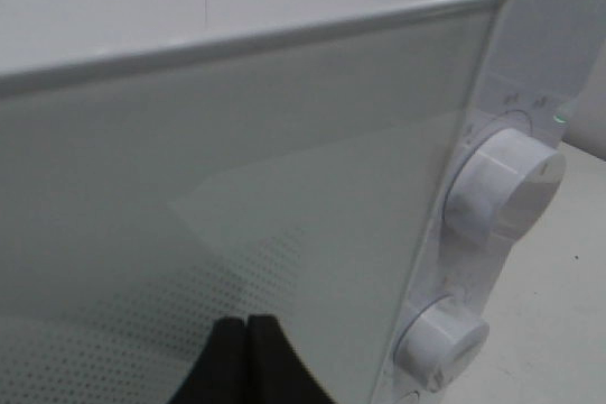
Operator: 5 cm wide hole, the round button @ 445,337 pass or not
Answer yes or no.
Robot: yes
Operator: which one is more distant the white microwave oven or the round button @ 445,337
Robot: The round button is the more distant one.
